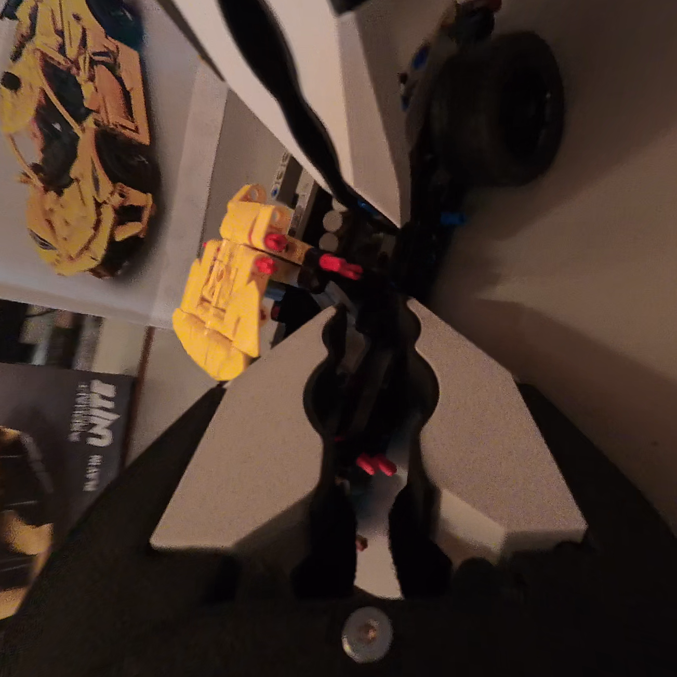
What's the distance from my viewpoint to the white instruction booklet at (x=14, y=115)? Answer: 11.6 inches
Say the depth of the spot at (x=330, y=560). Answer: 6.9 inches
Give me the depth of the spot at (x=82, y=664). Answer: 2.1 inches
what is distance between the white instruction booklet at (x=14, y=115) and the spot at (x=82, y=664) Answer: 13.8 inches
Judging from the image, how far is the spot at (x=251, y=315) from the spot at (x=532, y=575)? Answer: 4.2 inches
